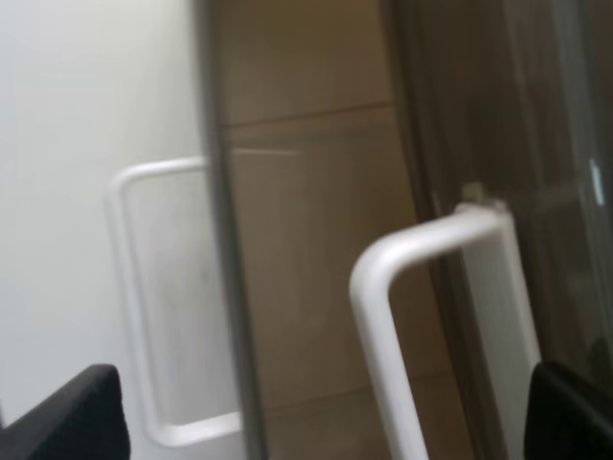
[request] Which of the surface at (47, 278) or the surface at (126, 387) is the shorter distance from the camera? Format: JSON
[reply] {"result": "surface at (126, 387)"}
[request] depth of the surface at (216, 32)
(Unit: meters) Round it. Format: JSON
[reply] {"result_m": 0.24}
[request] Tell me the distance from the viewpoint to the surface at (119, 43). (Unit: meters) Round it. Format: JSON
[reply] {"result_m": 0.24}
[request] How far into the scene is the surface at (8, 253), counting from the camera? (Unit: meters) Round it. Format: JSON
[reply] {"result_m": 0.25}
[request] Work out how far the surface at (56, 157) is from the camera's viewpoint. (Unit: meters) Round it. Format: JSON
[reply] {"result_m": 0.25}
